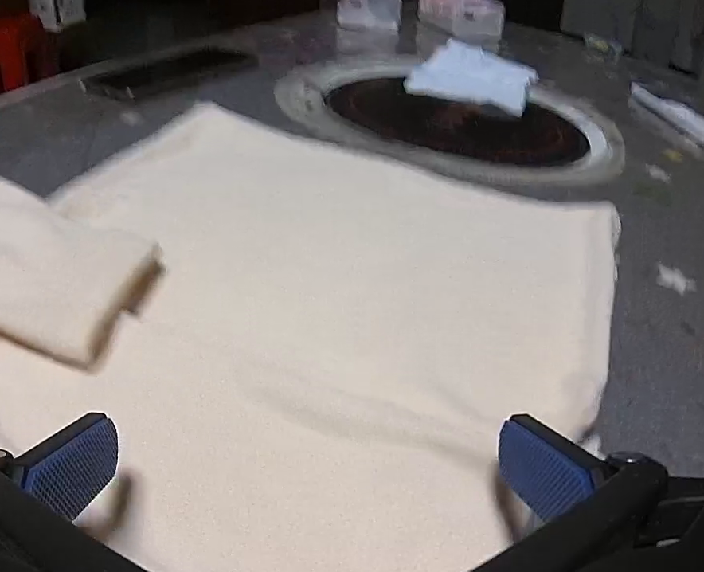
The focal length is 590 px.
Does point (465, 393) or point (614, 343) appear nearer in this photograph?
point (465, 393)

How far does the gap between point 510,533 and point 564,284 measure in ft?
0.480

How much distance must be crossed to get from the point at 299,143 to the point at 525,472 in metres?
0.291

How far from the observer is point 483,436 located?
0.596ft

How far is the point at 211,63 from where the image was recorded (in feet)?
1.713

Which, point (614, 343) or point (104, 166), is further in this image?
point (104, 166)

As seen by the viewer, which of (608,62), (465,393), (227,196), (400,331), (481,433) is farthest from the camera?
(608,62)

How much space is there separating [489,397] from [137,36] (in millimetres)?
3852

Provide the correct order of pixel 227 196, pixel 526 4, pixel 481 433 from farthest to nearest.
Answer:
1. pixel 526 4
2. pixel 227 196
3. pixel 481 433

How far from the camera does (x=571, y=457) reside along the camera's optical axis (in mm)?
104

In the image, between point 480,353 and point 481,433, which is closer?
point 481,433

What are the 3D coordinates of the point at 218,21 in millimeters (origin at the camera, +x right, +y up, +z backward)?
(-907, 1840, -3755)

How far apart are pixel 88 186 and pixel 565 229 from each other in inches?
10.34

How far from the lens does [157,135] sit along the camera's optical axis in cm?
38.8

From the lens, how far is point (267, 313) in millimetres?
232

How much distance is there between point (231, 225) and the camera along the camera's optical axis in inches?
11.21

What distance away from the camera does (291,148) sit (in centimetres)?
36.3

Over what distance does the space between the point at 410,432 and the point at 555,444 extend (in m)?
0.070

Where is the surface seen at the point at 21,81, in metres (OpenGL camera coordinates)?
(-1.080, 0.675, -1.643)

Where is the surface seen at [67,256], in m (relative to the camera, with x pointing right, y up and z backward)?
(-0.120, 0.012, -0.229)

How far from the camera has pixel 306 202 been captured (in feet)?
1.018

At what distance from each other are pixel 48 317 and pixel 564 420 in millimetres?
190

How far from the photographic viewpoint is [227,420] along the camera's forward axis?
0.175m
